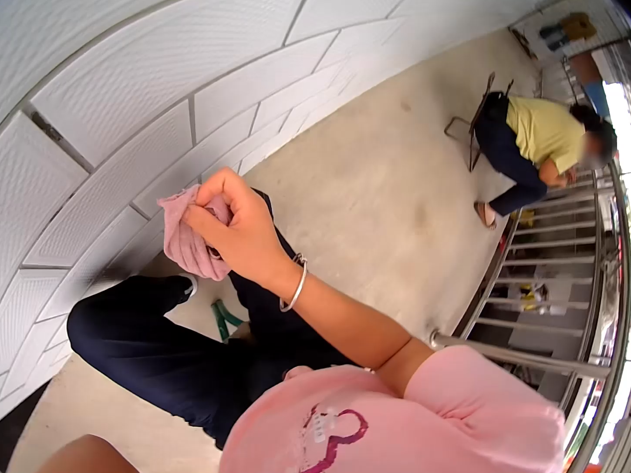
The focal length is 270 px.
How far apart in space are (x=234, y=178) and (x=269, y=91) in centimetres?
29.0

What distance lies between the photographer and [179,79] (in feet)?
0.686

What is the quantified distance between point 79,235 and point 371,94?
4.104 ft

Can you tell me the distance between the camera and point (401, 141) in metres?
1.166

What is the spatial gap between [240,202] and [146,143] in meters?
0.157

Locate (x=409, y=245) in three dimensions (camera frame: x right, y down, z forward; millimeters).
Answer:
(404, 34, 1112)

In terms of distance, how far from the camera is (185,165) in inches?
16.22

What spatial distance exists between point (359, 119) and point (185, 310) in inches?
40.34

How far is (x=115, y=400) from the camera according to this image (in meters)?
0.576

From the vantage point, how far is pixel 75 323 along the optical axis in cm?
30.0

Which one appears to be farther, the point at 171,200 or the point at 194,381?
the point at 194,381

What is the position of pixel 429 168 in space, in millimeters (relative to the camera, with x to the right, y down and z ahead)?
(568, -351, 1234)

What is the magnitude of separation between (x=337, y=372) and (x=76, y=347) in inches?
17.14

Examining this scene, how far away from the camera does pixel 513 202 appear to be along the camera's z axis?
1160mm

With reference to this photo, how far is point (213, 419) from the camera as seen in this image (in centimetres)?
38.6

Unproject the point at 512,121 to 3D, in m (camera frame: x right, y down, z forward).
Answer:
(0.914, -0.554, 0.912)

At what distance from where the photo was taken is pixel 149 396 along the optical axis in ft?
1.119

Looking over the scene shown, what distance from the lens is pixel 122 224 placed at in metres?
0.365

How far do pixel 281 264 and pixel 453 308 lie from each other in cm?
125.8
